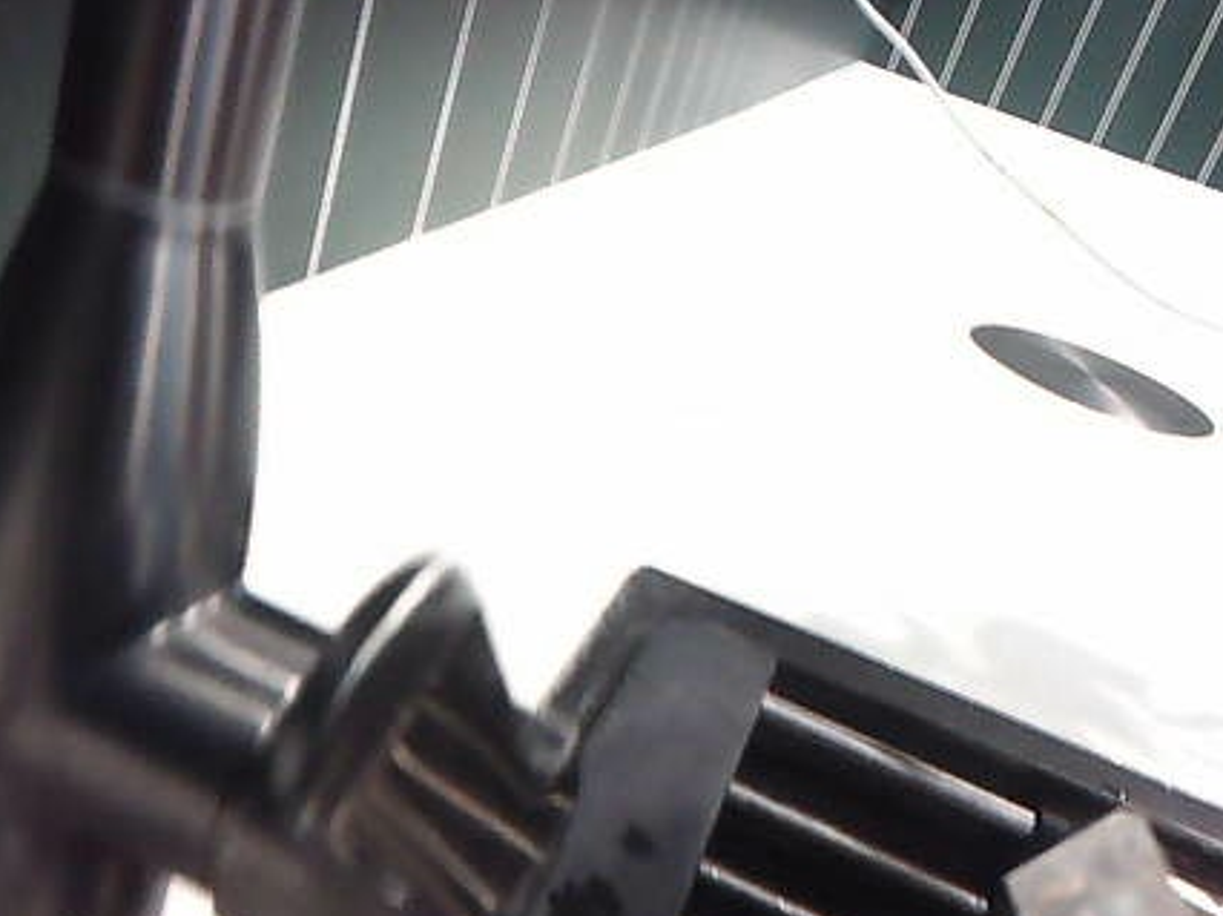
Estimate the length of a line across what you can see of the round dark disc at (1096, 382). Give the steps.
Actual size ≈ 16.2 cm
Edges: (975, 330), (1210, 431)
Apparent size = √((1210 − 975)² + (431 − 330)²) = 256 px
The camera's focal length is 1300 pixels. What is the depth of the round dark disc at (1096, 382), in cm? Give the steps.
Distance = focal length × actual size / apparent size = 1300 × 16.2 / 256 = 82.3 cm
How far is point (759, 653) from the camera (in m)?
0.389
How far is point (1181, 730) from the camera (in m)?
0.451
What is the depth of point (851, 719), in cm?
39.3
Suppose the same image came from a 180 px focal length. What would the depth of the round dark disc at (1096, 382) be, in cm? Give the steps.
Distance = focal length × actual size / apparent size = 180 × 16.2 / 256 = 11.4 cm
